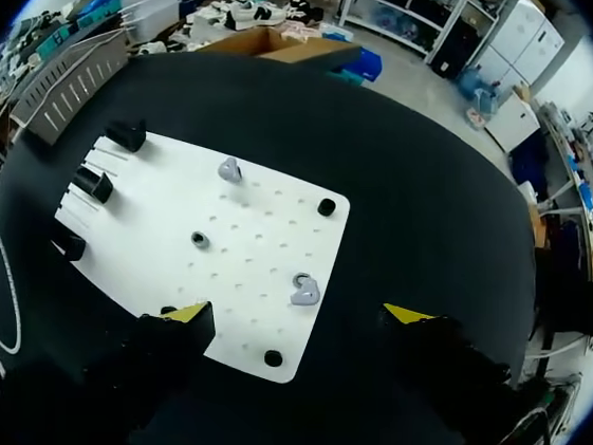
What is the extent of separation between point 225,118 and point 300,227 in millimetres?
144

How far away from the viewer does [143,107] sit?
209mm

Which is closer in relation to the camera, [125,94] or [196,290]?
[196,290]

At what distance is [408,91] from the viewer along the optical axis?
5.040 feet

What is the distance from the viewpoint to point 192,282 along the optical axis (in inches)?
5.83

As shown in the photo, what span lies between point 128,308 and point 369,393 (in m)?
0.211

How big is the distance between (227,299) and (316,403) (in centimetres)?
11.0

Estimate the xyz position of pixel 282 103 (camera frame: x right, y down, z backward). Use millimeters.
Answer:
(-16, -136, -228)

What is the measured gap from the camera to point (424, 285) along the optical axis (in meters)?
0.177

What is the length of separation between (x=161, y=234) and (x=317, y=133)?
17.6 centimetres

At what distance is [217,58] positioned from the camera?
0.255 metres

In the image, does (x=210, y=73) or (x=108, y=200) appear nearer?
(x=108, y=200)

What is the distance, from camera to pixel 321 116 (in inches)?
8.94

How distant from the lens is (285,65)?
260mm

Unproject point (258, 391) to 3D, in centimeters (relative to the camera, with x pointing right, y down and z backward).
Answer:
(-2.9, 12.9, -13.3)

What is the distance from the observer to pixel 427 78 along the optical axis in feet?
5.649

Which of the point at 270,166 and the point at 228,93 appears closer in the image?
the point at 270,166

